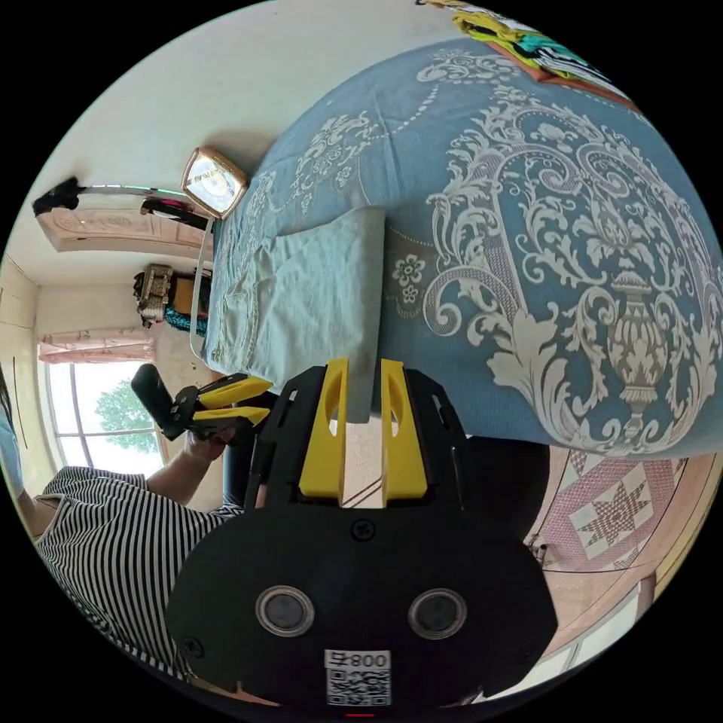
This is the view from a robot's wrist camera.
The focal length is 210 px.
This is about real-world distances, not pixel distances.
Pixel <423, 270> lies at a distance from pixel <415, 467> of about 21.3 centimeters.
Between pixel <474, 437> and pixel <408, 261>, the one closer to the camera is pixel <474, 437>.
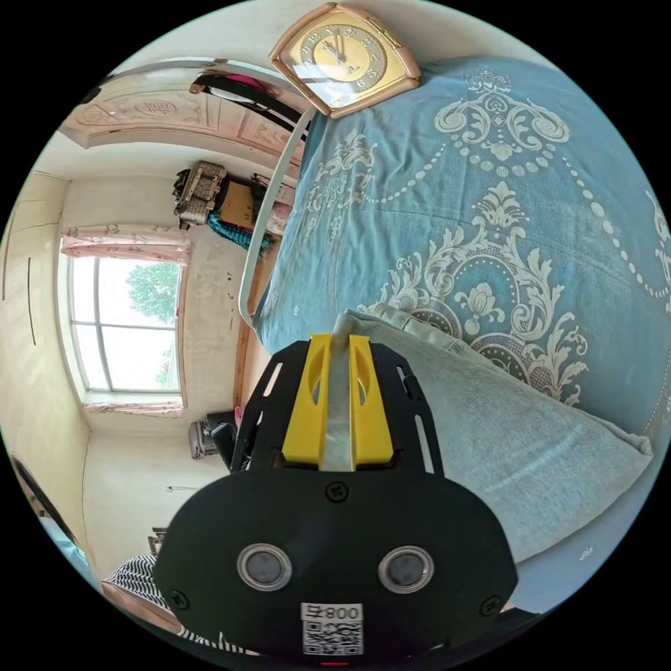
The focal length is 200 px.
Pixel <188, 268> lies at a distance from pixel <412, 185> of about 290.3 centimeters.
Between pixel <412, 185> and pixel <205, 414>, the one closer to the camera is pixel <412, 185>.
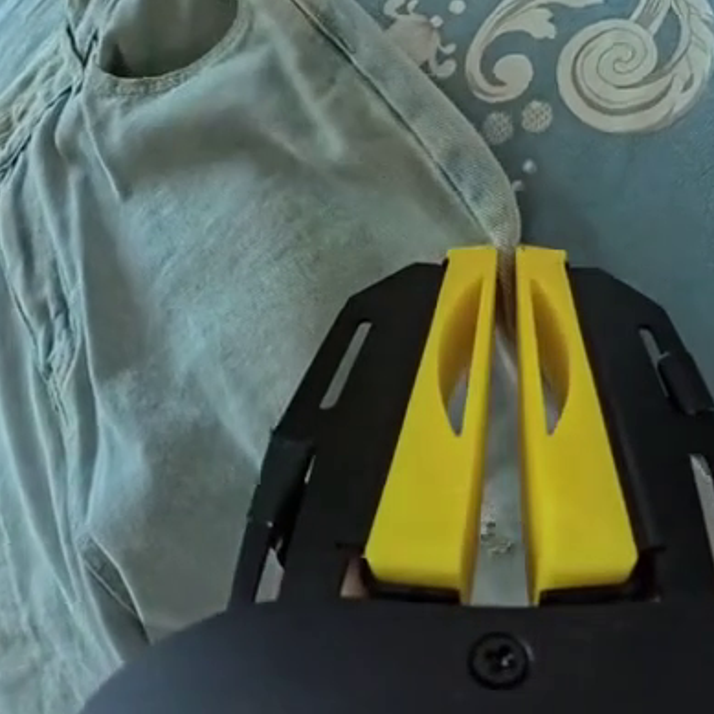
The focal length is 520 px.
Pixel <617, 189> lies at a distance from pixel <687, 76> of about 7.6 centimeters.
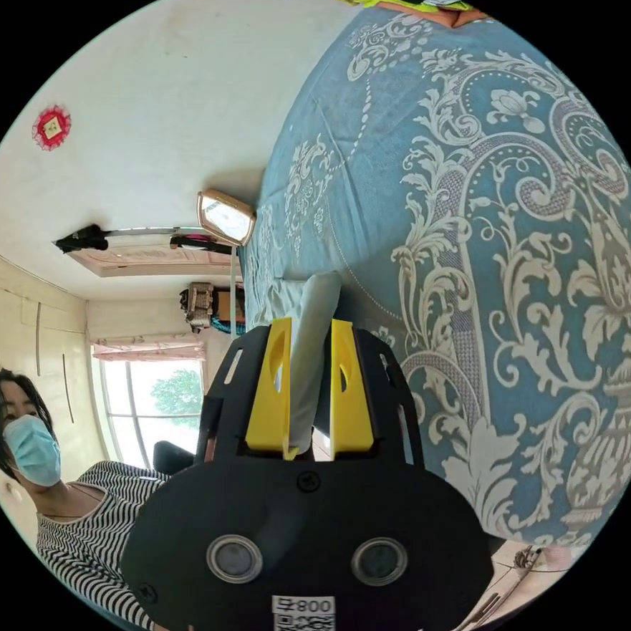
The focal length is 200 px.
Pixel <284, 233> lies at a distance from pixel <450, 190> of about 50.1 centimeters.
